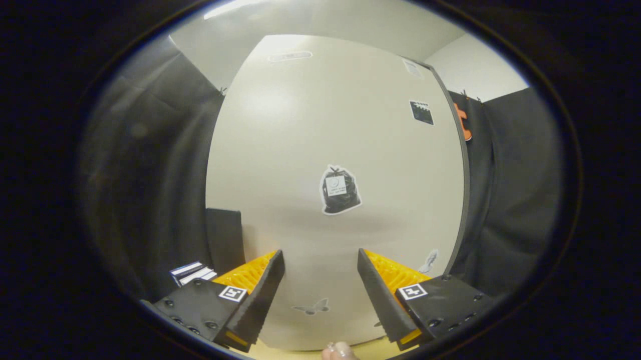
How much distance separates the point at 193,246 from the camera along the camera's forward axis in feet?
1.94

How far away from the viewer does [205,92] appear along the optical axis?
62.0 cm

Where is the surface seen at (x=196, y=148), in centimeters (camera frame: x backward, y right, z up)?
(-66.5, -69.1, 23.4)

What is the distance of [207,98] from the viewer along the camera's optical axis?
658 mm

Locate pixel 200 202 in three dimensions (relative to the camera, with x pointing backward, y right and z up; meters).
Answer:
(-0.689, -0.665, -0.099)

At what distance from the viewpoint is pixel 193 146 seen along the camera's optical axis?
25.10 inches

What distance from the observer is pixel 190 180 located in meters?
0.64

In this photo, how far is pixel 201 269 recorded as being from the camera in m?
0.38

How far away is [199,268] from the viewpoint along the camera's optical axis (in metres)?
0.37

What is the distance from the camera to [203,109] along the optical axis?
0.66 m

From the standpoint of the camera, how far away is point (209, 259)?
2.170ft

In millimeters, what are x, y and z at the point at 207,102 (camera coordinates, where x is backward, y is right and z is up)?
(-668, -710, 582)
